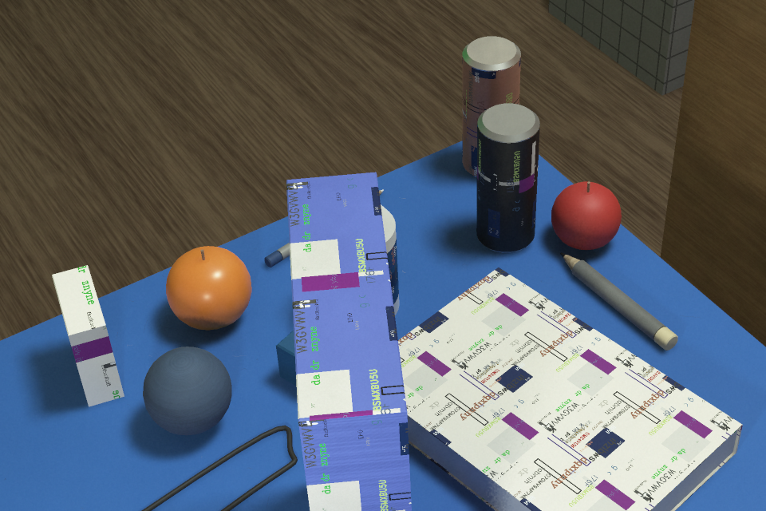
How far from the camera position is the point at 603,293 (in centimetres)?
116.0

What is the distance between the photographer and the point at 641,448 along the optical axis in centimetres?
100.7

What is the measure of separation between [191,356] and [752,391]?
1.475ft

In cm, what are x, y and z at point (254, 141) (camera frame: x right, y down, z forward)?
(-24.4, -21.7, 257.5)

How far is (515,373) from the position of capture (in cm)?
106.7

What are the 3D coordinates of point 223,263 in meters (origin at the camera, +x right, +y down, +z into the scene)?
(-0.133, 0.006, 1.131)

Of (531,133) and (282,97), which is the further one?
(282,97)

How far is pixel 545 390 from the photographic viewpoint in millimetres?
1053

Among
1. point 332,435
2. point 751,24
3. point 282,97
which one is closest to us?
point 332,435

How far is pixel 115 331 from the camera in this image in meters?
1.167

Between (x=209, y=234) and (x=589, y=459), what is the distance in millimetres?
1471

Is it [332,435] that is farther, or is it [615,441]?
[615,441]

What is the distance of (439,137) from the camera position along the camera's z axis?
8.399ft

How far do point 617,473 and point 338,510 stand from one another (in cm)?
31.3

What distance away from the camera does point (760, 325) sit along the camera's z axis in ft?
5.126

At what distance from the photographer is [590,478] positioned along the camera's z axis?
3.242 ft

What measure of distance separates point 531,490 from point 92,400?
36.9cm

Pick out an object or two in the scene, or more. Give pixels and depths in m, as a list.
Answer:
- book [552,409]: 1.038 m
